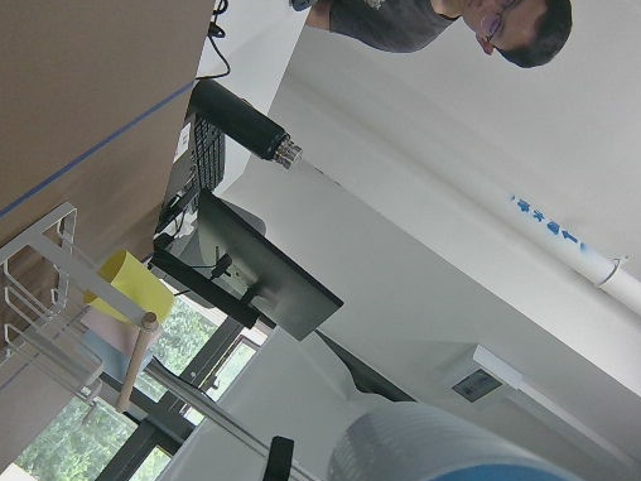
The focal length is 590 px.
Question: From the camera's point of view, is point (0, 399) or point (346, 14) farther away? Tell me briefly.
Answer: Point (346, 14).

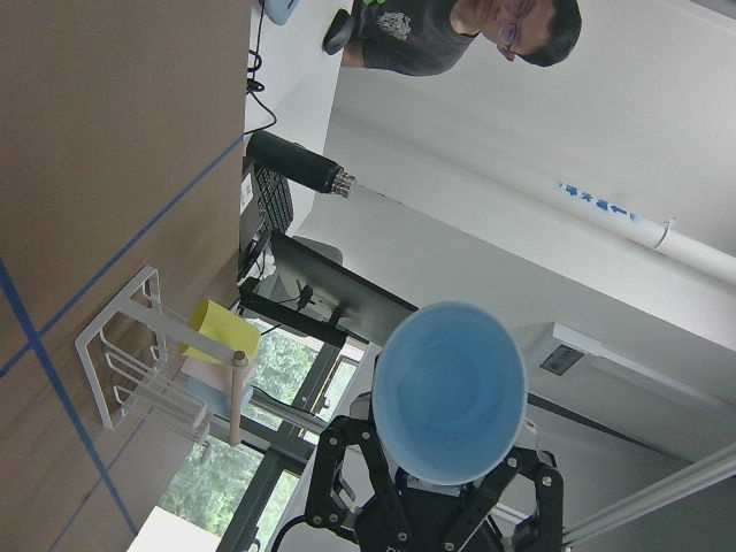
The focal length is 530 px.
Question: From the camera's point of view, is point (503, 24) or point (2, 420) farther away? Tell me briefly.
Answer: Point (503, 24).

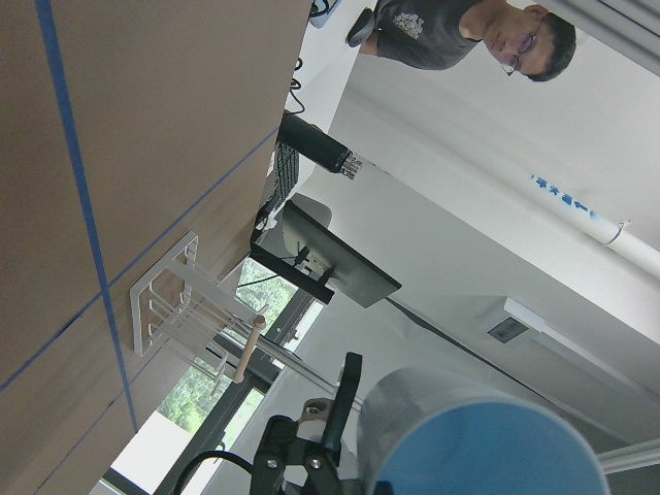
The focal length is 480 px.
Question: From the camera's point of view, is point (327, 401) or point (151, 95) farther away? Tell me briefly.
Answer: Point (151, 95).

